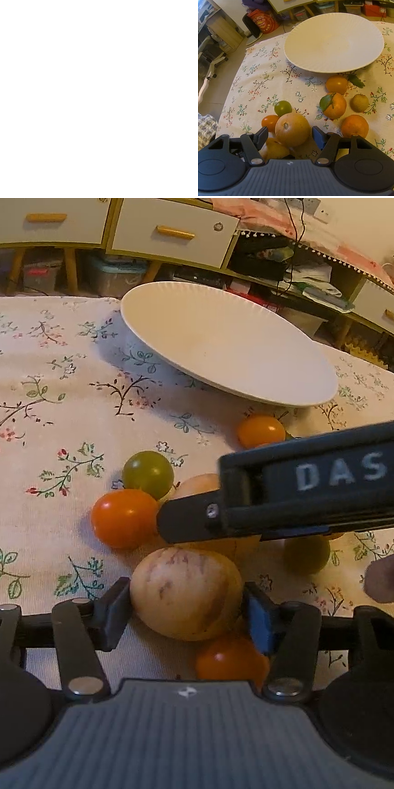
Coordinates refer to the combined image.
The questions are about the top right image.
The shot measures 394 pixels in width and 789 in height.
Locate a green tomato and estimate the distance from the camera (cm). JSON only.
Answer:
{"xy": [282, 108], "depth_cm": 18.5}

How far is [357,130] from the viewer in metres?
0.12

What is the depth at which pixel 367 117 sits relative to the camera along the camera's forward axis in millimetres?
140

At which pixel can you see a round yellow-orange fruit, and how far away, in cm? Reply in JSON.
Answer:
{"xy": [292, 129], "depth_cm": 14.3}

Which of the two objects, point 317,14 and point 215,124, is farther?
point 317,14

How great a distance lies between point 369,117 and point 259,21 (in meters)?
1.30

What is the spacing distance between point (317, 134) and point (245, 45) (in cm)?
156.8

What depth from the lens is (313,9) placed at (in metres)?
0.83

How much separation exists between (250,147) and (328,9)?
1135 millimetres

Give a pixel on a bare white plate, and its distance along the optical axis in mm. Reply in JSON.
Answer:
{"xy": [334, 42], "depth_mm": 221}

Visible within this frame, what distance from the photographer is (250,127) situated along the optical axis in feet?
0.72

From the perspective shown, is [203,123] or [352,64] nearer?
[352,64]

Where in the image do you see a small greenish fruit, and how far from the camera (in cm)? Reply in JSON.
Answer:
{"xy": [359, 102], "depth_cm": 13.9}

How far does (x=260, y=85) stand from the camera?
0.26m

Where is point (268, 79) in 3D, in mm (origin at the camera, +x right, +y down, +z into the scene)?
(-65, -45, 260)

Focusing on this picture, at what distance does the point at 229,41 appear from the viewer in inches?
50.68

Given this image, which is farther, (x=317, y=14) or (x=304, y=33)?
(x=317, y=14)

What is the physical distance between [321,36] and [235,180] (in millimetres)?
290

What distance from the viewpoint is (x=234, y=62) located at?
1.21 m

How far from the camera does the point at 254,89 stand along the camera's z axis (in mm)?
264

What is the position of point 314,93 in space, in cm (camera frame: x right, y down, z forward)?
(3.3, -0.8, 19.6)

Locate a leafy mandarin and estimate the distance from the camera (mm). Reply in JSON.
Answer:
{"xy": [334, 105], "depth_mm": 143}

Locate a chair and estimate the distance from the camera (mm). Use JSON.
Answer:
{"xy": [200, 51], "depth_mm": 1004}
